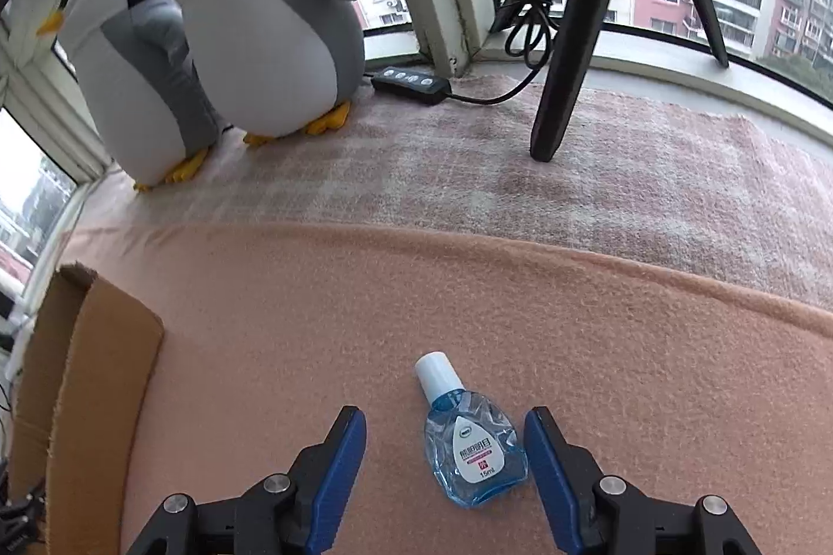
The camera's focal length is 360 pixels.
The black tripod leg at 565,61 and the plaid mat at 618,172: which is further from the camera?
The plaid mat.

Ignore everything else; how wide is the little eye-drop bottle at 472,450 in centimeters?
2.7 cm.

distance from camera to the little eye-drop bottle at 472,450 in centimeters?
10.9 cm.

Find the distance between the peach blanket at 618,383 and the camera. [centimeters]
12.4 cm.

